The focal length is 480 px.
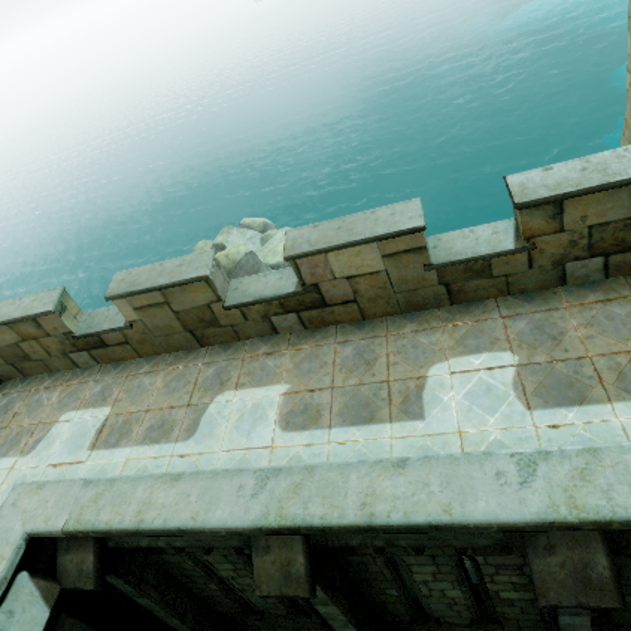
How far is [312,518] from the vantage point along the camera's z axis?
19.8 feet

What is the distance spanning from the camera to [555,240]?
24.2 ft

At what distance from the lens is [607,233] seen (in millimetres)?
7237

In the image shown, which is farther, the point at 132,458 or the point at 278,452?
the point at 132,458

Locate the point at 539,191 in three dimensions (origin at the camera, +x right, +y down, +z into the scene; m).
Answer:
(3.15, -1.80, 6.92)

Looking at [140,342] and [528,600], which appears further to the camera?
[140,342]

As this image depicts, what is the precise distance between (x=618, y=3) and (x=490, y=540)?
8030 centimetres

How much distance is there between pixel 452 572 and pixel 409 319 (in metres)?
3.71

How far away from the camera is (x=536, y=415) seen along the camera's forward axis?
6.70 meters

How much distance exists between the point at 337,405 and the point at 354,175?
52098 millimetres

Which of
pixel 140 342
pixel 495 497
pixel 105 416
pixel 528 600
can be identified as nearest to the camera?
pixel 495 497

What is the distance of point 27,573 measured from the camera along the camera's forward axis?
283 inches

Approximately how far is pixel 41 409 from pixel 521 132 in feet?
209

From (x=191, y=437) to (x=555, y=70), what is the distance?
2722 inches

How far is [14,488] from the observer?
7958mm

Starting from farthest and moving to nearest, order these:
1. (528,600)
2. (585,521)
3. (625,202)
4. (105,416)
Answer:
(105,416)
(528,600)
(625,202)
(585,521)

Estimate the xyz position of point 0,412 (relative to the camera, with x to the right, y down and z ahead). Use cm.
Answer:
(-717, 217, 1059)

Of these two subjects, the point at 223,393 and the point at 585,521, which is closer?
the point at 585,521

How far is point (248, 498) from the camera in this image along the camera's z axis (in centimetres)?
646

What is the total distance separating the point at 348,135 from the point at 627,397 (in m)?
74.8

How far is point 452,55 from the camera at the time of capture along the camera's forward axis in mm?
73564

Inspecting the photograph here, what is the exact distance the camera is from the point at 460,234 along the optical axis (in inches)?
314

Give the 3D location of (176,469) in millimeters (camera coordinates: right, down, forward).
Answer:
(-2285, 2451, 7932)
